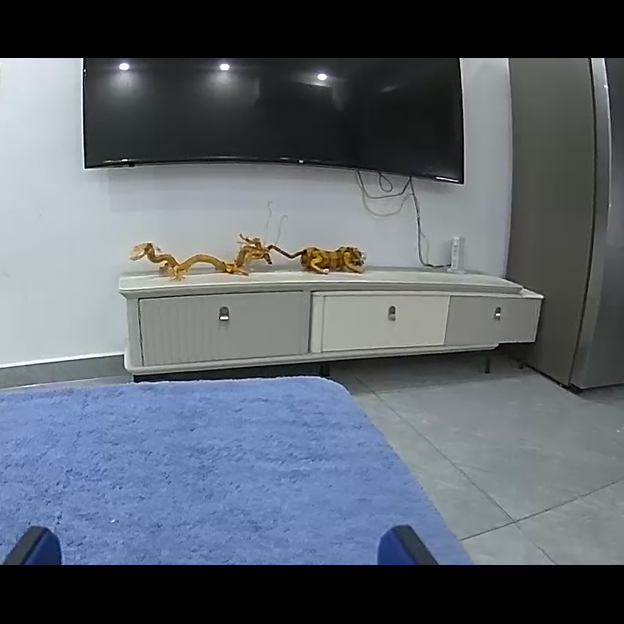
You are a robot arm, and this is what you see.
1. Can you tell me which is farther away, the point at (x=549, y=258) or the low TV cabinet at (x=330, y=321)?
The point at (x=549, y=258)
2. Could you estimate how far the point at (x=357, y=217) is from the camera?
Approximately 1.94 metres
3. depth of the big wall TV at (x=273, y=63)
Approximately 1.60 metres
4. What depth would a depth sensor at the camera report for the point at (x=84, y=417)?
Approximately 0.43 metres
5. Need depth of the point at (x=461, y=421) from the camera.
Approximately 1.56 metres
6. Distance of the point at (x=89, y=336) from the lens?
Approximately 1.64 metres
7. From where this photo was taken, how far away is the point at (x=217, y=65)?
Approximately 1.53 metres
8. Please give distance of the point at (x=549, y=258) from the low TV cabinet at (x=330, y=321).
Approximately 1.18 metres
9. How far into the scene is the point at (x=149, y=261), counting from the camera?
Approximately 1.63 metres
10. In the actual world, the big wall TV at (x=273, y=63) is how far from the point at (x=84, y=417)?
Approximately 1.58 metres
